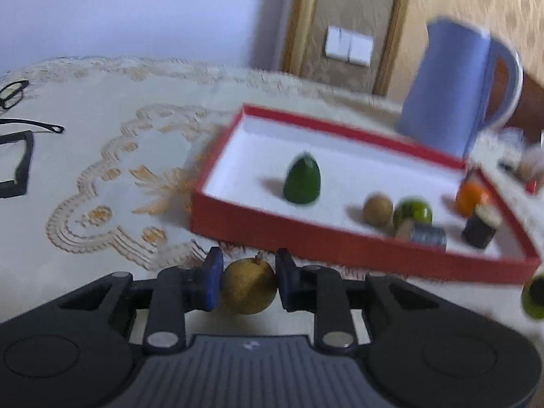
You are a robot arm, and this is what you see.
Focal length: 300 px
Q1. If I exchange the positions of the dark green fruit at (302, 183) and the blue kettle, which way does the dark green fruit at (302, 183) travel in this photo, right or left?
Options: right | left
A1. right

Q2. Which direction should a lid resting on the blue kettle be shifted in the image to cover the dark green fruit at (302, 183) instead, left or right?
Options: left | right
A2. left

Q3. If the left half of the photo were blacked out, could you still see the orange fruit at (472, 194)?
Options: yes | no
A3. yes

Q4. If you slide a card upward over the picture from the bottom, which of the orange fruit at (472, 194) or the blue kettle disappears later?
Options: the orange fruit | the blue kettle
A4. the blue kettle

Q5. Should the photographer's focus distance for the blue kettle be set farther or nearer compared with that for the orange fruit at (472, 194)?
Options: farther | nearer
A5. farther

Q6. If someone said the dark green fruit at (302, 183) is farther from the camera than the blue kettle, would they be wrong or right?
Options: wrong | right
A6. wrong

